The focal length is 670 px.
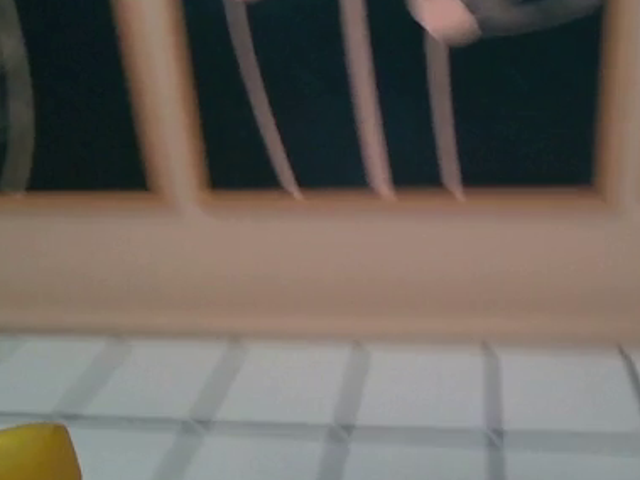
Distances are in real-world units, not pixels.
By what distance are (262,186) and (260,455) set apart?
0.675ft

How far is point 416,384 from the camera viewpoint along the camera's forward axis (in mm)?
479

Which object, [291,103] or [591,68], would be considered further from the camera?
[291,103]

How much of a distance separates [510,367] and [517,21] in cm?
24.8

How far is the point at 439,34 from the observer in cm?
45.7

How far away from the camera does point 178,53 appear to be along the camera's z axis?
504 millimetres

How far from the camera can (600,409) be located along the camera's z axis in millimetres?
432

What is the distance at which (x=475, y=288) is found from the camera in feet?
1.748

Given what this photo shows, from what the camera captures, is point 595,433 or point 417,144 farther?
point 417,144

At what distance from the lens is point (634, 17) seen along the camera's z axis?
1.392ft

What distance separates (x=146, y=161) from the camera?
548mm

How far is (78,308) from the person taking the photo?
0.622m

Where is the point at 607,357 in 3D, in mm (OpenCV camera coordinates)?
(214, 88, 481)

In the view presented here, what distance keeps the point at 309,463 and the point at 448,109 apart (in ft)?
0.855

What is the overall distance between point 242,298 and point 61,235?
6.47 inches

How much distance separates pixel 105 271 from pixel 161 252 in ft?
0.188

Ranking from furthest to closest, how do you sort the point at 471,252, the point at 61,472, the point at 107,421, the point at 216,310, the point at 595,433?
the point at 216,310, the point at 471,252, the point at 107,421, the point at 595,433, the point at 61,472

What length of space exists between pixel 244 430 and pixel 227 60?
0.264 metres

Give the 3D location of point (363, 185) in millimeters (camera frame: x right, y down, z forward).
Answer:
(35, -43, 517)

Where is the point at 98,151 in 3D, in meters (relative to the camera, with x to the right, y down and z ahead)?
(-0.177, -0.072, 0.553)

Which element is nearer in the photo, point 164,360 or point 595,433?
point 595,433

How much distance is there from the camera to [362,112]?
1.618 ft

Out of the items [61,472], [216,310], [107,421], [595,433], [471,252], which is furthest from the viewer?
[216,310]
